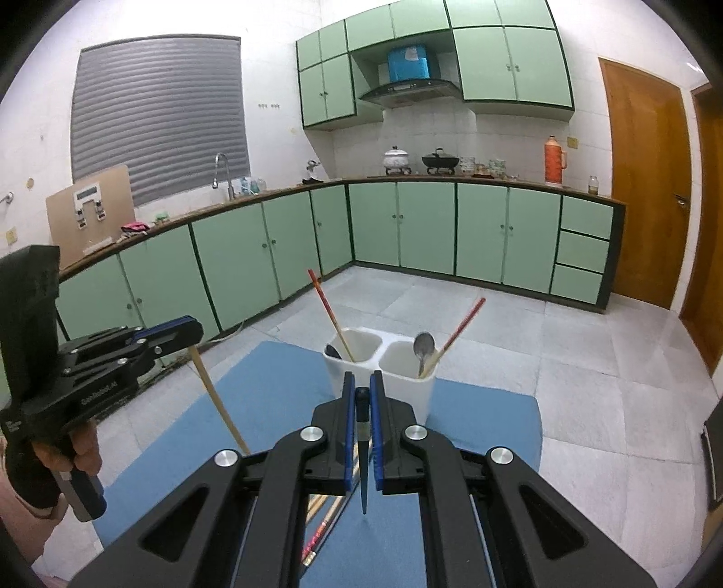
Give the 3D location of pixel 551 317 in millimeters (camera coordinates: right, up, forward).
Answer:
(1211, -59, 1468)

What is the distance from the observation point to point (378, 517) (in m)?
0.26

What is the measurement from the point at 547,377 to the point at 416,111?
2345 millimetres

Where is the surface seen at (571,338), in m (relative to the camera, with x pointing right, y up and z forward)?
(1.213, -0.171, 1.266)

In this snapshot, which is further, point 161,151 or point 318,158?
point 318,158

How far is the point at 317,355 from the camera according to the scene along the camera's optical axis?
1.835 ft

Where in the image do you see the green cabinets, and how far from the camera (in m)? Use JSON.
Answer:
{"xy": [402, 226], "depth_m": 2.088}

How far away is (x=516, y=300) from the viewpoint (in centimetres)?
170.2

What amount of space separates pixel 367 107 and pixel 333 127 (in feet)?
1.61

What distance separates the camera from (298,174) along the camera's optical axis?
2379mm

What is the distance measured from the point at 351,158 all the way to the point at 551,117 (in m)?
2.00

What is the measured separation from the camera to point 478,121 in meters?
1.78

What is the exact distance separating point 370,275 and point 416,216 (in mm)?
622

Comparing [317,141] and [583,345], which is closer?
[583,345]

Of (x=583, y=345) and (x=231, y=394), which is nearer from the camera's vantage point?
(x=231, y=394)

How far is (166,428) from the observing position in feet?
3.09

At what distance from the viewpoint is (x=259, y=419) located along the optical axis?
1.359 feet

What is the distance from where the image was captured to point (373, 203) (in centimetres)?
213.5
